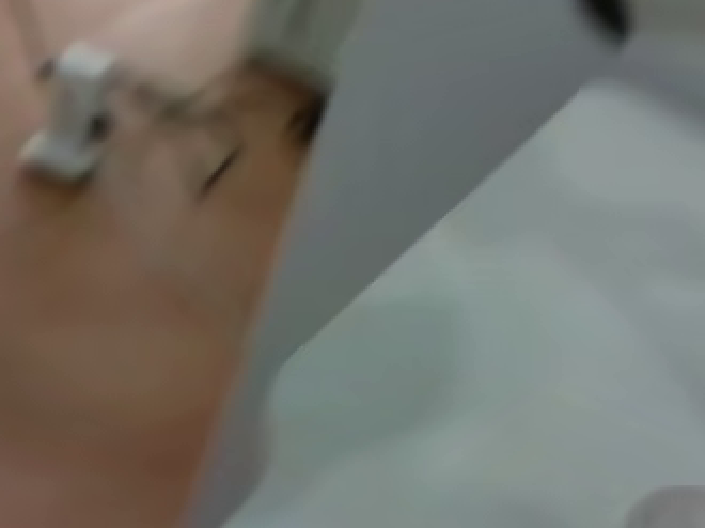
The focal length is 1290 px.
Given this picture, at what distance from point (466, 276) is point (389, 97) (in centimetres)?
35.9

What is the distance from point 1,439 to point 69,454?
0.077 meters

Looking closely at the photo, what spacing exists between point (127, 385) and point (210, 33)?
0.957m

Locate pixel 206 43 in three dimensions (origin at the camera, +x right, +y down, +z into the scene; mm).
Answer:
(-260, -390, 2307)

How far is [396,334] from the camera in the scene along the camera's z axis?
48.8 cm

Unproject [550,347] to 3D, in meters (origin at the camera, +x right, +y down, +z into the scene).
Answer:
(0.079, 0.033, 0.519)

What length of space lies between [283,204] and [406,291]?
148.5cm

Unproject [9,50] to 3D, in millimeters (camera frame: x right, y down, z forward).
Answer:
(-548, -341, 2079)

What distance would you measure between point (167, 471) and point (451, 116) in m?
0.762

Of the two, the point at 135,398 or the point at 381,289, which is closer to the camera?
the point at 381,289

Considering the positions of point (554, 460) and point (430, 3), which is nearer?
point (554, 460)

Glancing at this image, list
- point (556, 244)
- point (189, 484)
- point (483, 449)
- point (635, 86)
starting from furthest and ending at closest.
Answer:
point (189, 484)
point (635, 86)
point (556, 244)
point (483, 449)

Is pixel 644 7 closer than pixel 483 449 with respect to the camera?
Yes

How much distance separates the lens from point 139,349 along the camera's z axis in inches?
64.06

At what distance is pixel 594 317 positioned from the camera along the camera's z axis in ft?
1.798

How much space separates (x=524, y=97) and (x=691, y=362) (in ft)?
1.040

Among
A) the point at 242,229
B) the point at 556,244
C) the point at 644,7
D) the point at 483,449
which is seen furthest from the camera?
the point at 242,229

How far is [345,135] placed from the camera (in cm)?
90.3

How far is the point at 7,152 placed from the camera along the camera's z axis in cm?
186.3

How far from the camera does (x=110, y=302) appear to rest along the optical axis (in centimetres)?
167.8

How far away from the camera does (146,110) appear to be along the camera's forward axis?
2.068m

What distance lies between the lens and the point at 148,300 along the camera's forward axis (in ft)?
5.604

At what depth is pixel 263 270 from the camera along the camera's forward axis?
1.841 m
